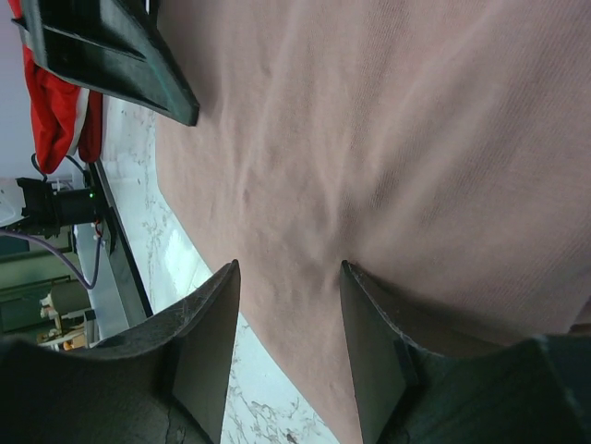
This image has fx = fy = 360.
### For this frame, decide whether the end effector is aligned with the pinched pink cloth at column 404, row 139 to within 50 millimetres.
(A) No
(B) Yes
(A) No

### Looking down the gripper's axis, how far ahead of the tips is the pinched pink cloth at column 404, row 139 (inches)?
0.6 inches.

